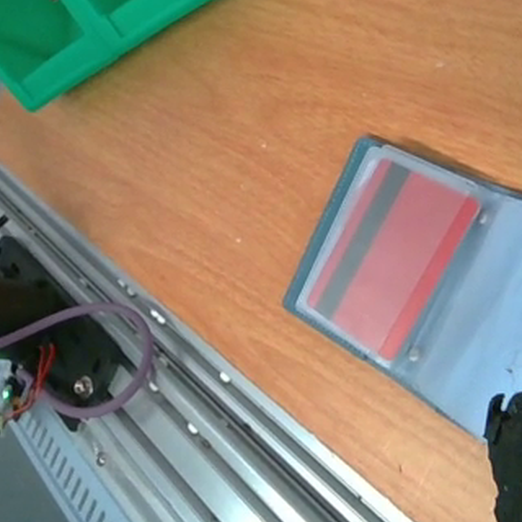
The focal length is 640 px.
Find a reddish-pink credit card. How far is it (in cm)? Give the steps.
Position in the image: (408, 224)
Opposite edges: (346, 332), (431, 180)
Apparent size = √((431 − 346)² + (332 − 180)²) = 174 px
True size ≈ 8.4 cm
Depth = focal length × true size ÷ apparent size = 640 × 8.4 ÷ 174 = 30.9 cm
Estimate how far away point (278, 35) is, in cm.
40.9
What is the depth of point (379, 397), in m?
0.312
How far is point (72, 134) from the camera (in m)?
0.555
